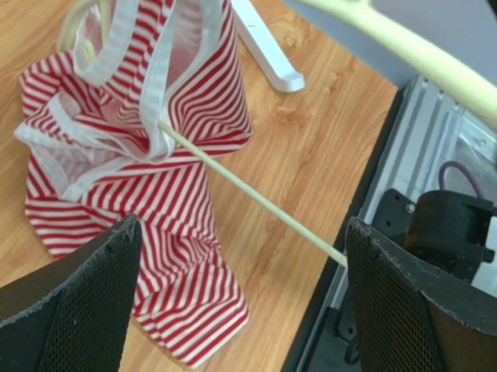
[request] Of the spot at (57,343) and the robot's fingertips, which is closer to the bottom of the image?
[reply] The spot at (57,343)
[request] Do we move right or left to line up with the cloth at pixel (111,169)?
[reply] Left
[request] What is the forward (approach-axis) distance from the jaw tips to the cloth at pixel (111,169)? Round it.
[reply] About 0.17 meters
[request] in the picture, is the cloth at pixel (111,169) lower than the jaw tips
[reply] No
